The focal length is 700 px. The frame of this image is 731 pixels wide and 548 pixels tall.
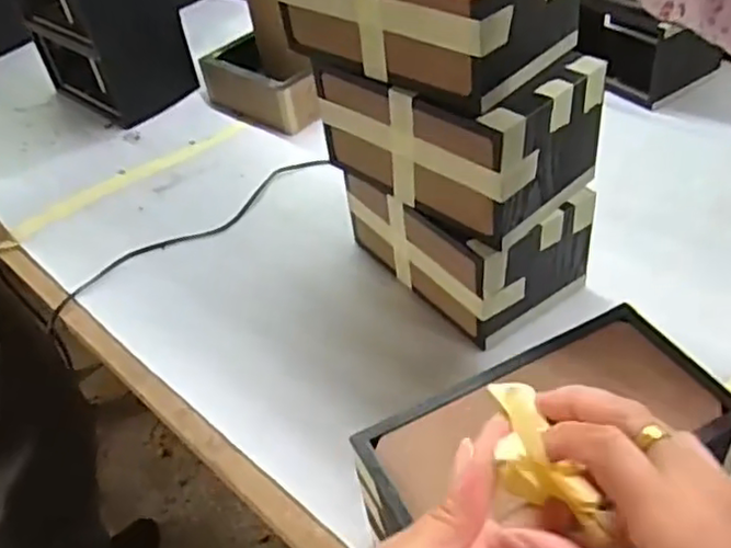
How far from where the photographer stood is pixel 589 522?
0.924 ft

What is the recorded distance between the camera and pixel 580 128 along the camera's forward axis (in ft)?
1.855

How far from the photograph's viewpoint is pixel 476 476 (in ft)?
0.810

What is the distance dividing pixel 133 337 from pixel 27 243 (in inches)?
8.91

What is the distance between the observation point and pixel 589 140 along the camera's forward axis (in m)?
0.589

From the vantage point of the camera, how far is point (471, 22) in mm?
471

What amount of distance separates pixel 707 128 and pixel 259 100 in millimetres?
563

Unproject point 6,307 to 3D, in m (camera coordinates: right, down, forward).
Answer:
(-0.442, 0.041, 0.883)

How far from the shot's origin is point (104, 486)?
52.72 inches

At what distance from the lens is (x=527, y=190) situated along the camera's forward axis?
54.9cm

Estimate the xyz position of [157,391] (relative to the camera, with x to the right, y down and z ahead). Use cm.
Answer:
(-18.8, 10.7, 64.4)

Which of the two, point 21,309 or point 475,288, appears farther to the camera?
point 21,309

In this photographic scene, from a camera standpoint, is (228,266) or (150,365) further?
(228,266)

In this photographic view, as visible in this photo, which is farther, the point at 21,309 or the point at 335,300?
the point at 21,309

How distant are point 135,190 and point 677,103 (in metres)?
0.684

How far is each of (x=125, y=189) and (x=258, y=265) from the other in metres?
0.231

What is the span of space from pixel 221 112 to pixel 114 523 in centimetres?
77.1

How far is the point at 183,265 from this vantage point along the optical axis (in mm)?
778

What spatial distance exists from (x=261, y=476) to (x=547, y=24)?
419 mm

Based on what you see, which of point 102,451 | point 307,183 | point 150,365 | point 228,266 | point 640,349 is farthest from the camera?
point 102,451

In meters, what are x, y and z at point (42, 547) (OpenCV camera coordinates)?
(-0.462, 0.392, 1.021)

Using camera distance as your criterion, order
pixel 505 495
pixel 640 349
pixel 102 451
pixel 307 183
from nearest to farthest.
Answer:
pixel 505 495 → pixel 640 349 → pixel 307 183 → pixel 102 451

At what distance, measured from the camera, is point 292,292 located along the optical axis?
28.97 inches
